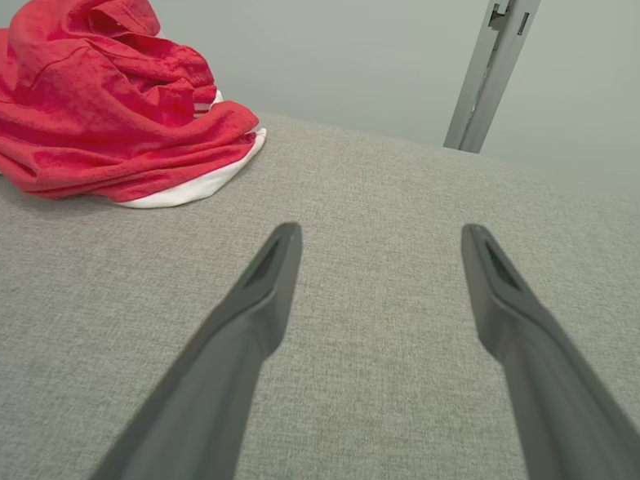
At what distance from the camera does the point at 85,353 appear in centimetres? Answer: 20
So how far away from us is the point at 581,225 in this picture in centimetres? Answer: 33
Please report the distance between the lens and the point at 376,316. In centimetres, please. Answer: 23
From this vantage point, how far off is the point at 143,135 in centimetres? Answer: 27
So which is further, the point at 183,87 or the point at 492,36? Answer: point at 492,36
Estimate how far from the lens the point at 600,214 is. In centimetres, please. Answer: 35
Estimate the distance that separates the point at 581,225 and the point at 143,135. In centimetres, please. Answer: 36
